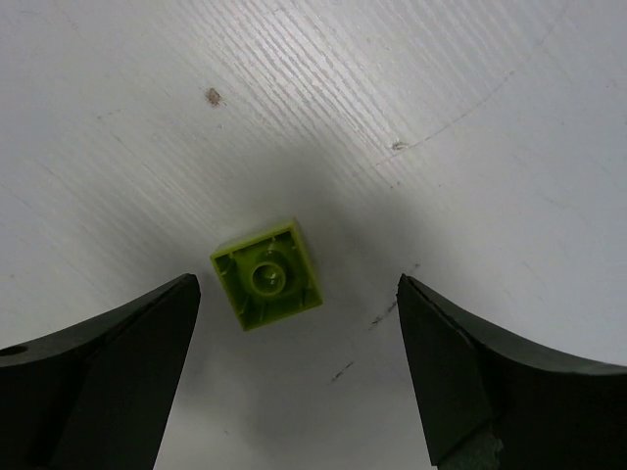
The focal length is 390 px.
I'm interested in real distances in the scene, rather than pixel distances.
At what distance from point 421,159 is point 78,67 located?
13.5 cm

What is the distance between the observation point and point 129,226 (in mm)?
156

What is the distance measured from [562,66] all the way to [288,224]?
0.12 metres

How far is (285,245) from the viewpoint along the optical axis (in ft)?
0.46

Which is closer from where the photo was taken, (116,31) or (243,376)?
(116,31)

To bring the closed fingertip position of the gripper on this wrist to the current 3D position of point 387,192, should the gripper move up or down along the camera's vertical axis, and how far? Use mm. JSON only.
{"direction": "up", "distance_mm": 36}

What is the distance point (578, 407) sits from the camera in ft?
0.16

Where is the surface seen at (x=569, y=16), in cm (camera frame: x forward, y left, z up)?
(14.0, -9.4, 8.3)

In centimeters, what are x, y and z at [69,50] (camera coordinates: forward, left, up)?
(14.0, 9.1, 7.0)

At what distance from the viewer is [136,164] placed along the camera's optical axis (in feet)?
0.49

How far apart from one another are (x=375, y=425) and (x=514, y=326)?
0.08 meters

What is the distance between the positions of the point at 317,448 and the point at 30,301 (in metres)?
0.14

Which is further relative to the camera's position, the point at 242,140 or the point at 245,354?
the point at 245,354

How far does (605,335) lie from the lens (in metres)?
0.17

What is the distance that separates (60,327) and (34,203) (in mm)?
55

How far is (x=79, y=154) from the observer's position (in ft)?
0.49

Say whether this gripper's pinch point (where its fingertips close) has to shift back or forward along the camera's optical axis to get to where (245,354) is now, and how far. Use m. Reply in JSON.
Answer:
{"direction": "forward", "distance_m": 0.021}

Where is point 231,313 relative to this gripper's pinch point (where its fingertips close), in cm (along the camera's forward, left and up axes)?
(1.6, 2.9, -1.5)

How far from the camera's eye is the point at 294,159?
0.15m

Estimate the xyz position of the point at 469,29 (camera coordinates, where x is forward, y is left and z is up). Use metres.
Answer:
(0.141, -0.058, 0.078)

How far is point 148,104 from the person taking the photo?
5.71 inches

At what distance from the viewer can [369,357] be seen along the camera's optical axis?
0.17m

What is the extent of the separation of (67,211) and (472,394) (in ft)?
0.52

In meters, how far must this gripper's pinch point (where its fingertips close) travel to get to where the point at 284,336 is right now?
0.03

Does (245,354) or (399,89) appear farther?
(245,354)
